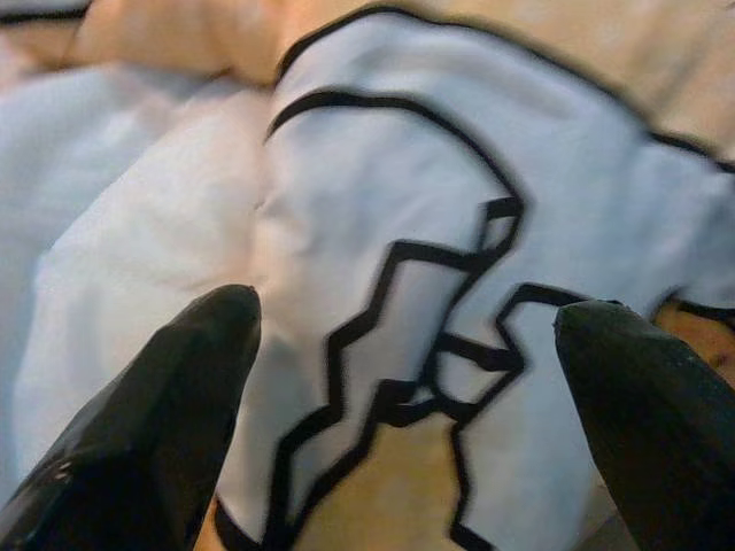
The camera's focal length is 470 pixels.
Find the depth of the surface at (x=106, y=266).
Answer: 14.2 cm.
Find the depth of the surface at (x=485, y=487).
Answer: 15.6 cm.
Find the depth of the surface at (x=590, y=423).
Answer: 8.6 cm.
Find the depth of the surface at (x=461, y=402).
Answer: 14.8 cm.
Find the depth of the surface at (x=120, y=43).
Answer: 19.2 cm.
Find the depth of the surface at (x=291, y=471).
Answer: 12.2 cm.
